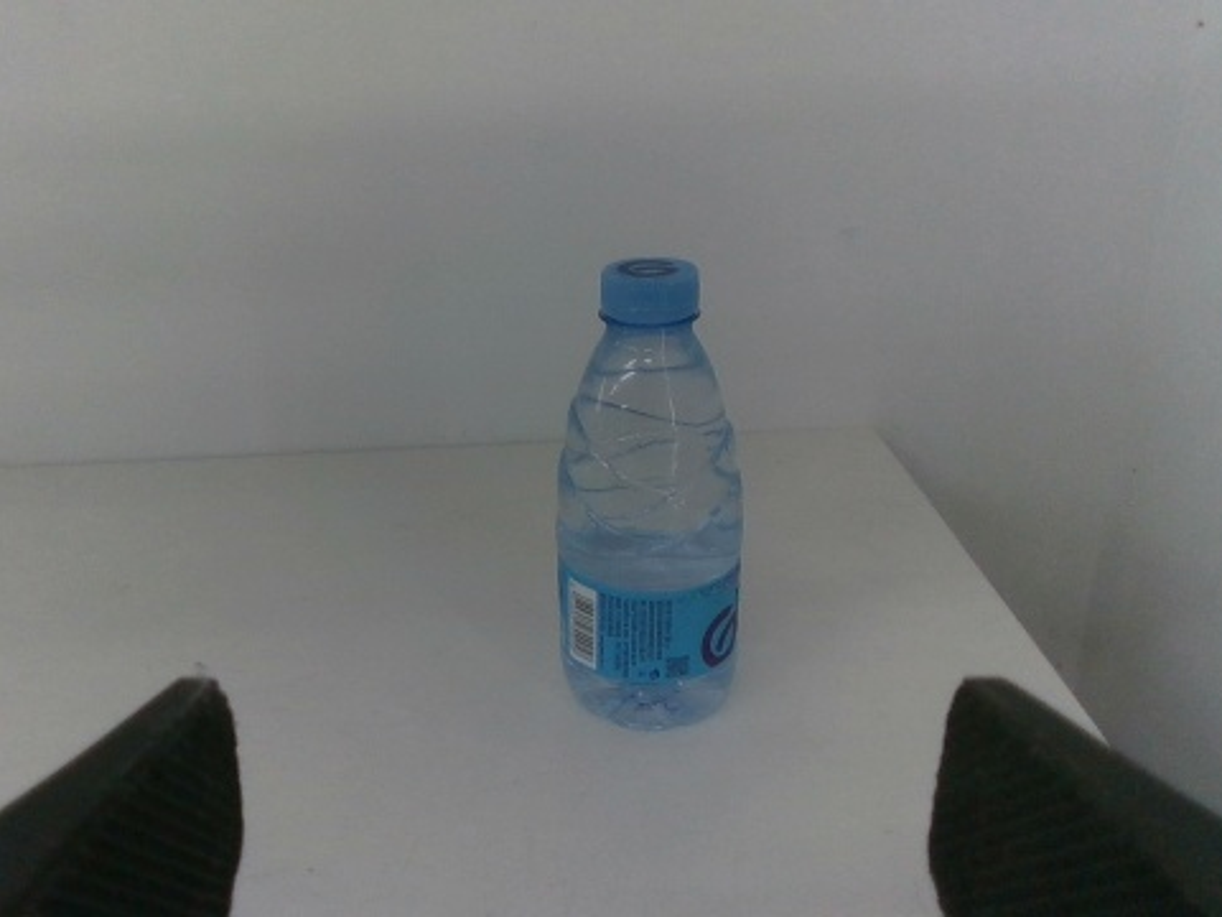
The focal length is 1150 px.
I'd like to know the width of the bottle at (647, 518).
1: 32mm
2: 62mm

2

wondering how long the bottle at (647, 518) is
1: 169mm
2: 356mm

1

